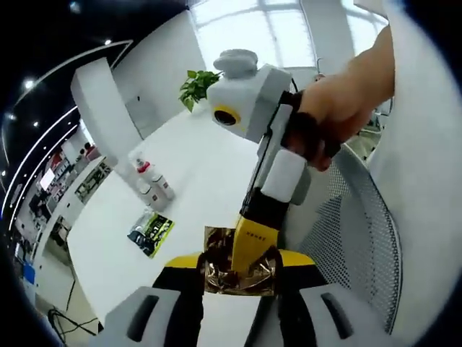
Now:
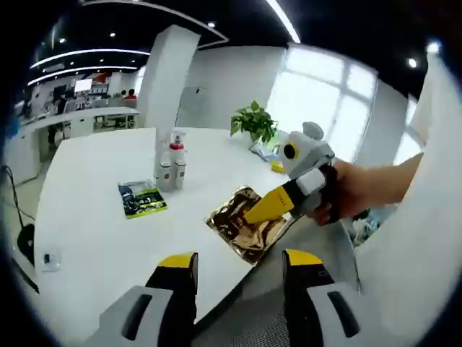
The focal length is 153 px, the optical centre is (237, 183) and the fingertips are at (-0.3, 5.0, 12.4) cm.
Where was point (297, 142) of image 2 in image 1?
[224, 101]
